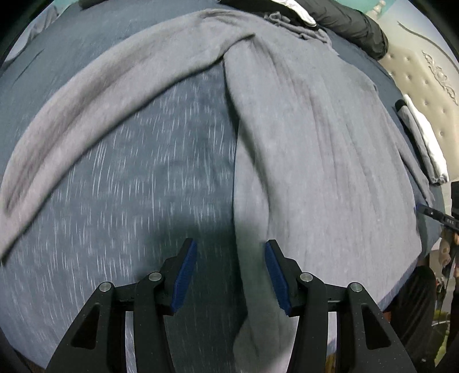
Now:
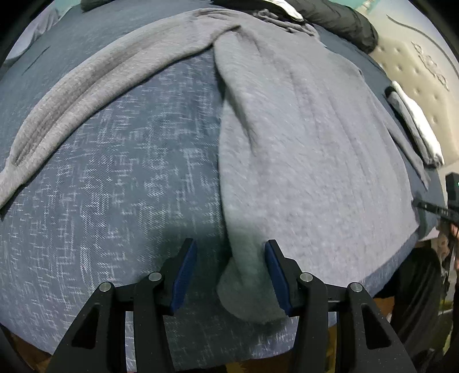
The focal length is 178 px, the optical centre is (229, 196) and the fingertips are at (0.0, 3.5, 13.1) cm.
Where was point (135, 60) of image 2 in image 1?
[131, 79]
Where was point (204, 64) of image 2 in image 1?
[213, 85]
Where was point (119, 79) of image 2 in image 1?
[111, 105]
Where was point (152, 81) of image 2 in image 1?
[152, 108]
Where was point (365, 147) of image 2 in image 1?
[374, 167]
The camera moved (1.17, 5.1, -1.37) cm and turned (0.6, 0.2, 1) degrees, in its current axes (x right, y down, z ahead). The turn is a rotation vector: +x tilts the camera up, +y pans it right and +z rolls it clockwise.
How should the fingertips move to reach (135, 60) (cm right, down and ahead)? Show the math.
In image 1: (131, 79)
Lens distortion: too large to triangulate
Depth ≈ 15.8 cm
Right of the camera ≈ -12.4 cm
Down from the camera ≈ -17.9 cm
Offset = (right, down, depth) − fingertips = (-12.4, -17.9, 15.8) − (0.0, 3.5, 13.1) = (-12.4, -21.4, 2.7) cm
Would the fingertips close on that exact spot? no
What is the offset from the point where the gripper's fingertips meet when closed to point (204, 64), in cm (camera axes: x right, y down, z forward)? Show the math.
In image 1: (213, 85)
Lens distortion: too large to triangulate
Depth ≈ 19.1 cm
Right of the camera ≈ -3.4 cm
Down from the camera ≈ -17.8 cm
Offset = (right, down, depth) − fingertips = (-3.4, -17.8, 19.1) − (0.0, 3.5, 13.1) = (-3.4, -21.3, 6.0) cm
Would the fingertips close on that exact spot? no
